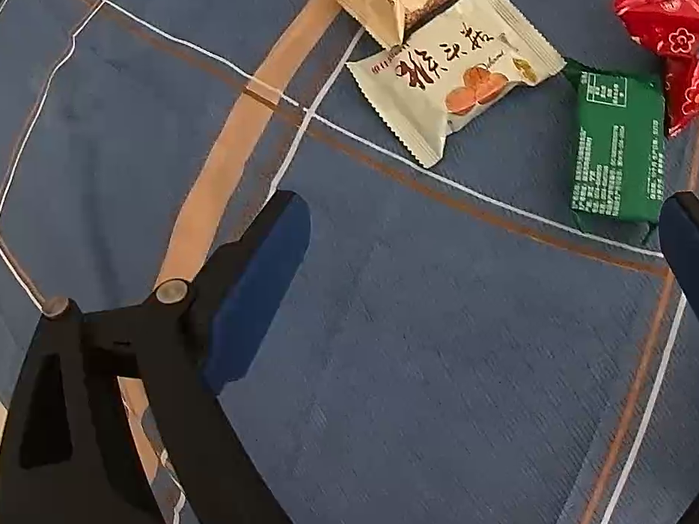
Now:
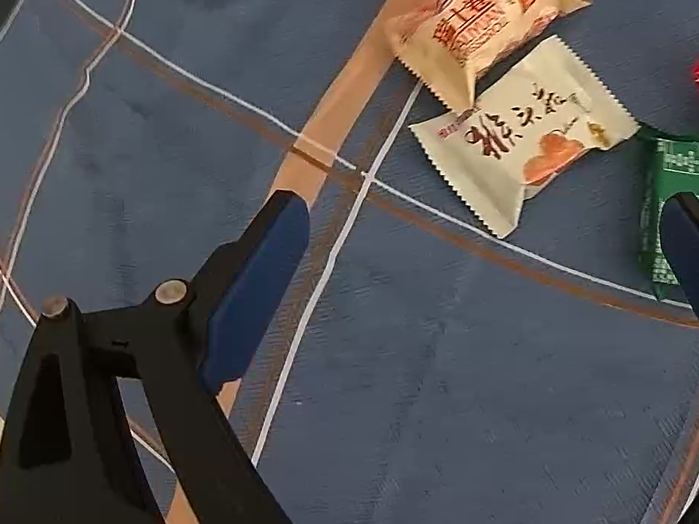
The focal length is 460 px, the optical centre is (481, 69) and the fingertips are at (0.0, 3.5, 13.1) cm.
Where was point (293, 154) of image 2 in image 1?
[246, 95]
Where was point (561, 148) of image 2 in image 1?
[484, 80]
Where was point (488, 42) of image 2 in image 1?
out of view
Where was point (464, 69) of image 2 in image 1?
[394, 8]
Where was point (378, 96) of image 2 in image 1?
[323, 41]
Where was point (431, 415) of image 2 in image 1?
[357, 342]
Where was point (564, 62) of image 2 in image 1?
[494, 5]
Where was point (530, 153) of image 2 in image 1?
[454, 84]
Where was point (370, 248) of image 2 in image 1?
[307, 178]
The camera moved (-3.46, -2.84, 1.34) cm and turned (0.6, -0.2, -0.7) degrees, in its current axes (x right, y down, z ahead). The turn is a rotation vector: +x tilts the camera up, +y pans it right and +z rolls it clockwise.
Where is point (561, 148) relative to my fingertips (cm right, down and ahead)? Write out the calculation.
Match in image 1: (484, 80)
Lens distortion: small
Corrected for the turn = (484, 80) rotated by (-0.6, 0.2, 0.7) degrees = (485, 85)
Disparity in x = 485 − 561 = -76 px
Pixels from centre = 485 − 481 = 4 px
Depth = (focal length × move right − pixels from centre × move ahead) ÷ disparity = (460 × (-3.46) − 4 × 1.34) ÷ (-76) = (-1591.6 − 5.36) ÷ (-76) = -1596.96 ÷ (-76) = 21.0 cm
Right of the camera = (x − centre x) × depth ÷ focal length = (561 − 481) × 21.0 ÷ 460 = 3.7 cm
Down from the camera = (y − centre y) × depth ÷ focal length = (148 − 69) × 21.0 ÷ 460 = 3.6 cm
From the fingertips = (right, down, depth) − fingertips = (3.7, 3.6, 21.0) − (0.0, 3.5, 13.1) = (3.7, 0.1, 7.9) cm
Would the fingertips close on that exact spot? no
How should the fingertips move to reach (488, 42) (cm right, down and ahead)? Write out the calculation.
Match in image 1: out of view, so can't triangulate
Depth ≈ 21.5 cm
Right of the camera = (x − centre x) × depth ÷ focal length = (488 − 481) × 21.5 ÷ 460 = 0.3 cm
Down from the camera = (y − centre y) × depth ÷ focal length = (42 − 69) × 21.5 ÷ 460 = -1.3 cm
From the fingertips = (right, down, depth) − fingertips = (0.3, -1.3, 21.5) − (0.0, 3.5, 13.1) = (0.3, -4.8, 8.4) cm
Would the fingertips close on that exact spot? no
